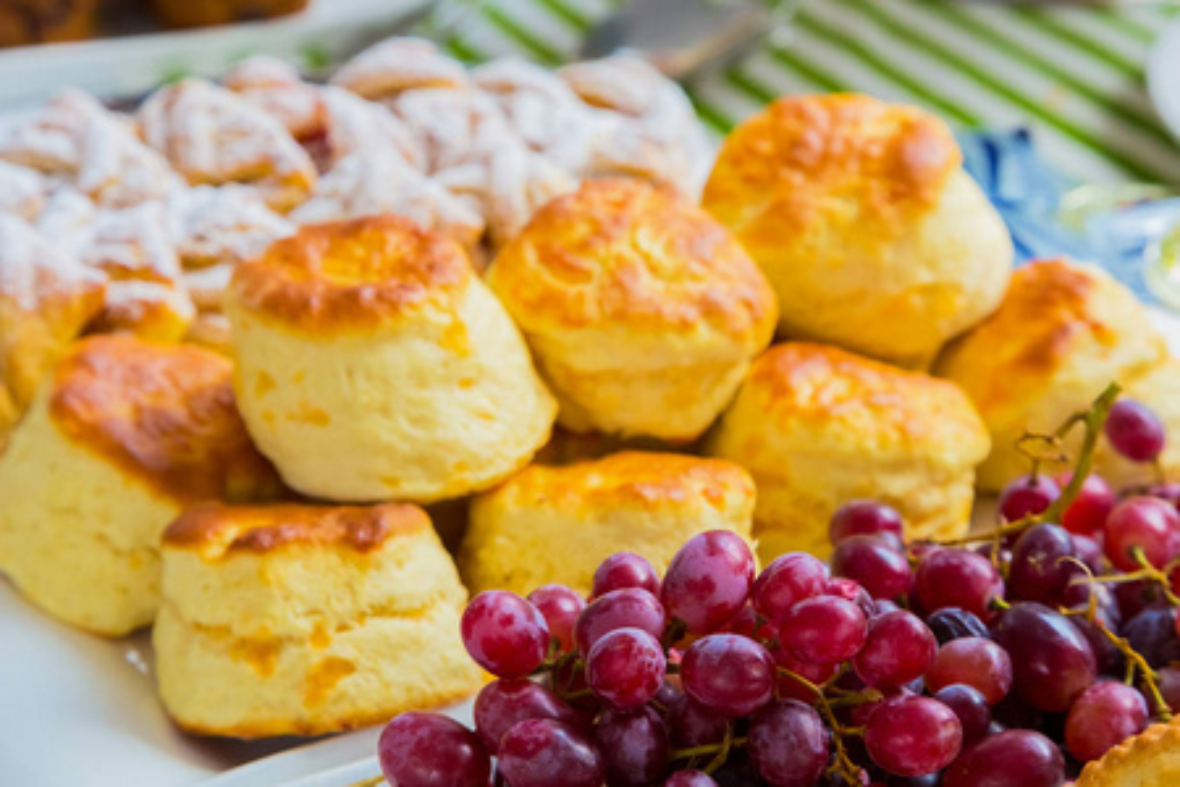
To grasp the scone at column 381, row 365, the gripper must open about 2.4 inches.
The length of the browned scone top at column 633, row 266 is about 2.3 inches.
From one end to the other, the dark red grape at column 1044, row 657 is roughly 0.8 inches.
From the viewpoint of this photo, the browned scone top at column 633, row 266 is 18.9 inches away.
